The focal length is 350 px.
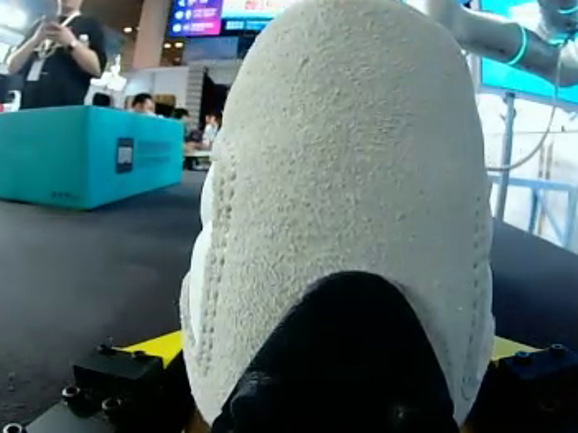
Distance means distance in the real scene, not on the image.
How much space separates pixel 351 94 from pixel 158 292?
195mm

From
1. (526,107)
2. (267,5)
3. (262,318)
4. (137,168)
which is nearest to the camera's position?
(262,318)

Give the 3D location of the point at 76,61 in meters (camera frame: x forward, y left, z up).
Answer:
(1.344, 1.061, 0.718)

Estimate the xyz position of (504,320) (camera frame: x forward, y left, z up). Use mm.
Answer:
(188, -138, -70)

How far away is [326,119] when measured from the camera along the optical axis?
0.235 feet

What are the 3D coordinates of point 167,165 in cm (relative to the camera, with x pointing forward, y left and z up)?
(67.6, 25.0, 10.0)

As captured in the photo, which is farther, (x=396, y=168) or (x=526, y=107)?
(x=526, y=107)

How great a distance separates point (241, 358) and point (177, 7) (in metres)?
8.009

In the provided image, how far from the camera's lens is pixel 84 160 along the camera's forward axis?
1.339 feet

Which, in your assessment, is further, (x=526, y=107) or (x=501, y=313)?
(x=526, y=107)

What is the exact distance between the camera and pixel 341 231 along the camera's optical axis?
0.069 m

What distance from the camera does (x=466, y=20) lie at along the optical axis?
45.8 cm

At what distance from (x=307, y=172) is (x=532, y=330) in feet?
0.643

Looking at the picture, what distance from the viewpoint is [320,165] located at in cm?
7.1

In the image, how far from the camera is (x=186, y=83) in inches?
249.56

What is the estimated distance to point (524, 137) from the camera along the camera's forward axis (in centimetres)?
337.6

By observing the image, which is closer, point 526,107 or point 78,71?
point 78,71

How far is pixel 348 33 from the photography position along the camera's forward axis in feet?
0.240

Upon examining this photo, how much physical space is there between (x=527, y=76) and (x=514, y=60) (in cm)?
97.4

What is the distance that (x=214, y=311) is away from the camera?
73mm

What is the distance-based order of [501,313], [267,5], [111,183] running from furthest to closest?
[267,5]
[111,183]
[501,313]

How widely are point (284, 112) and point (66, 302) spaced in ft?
0.635

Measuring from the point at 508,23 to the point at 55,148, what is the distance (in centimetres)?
77.9
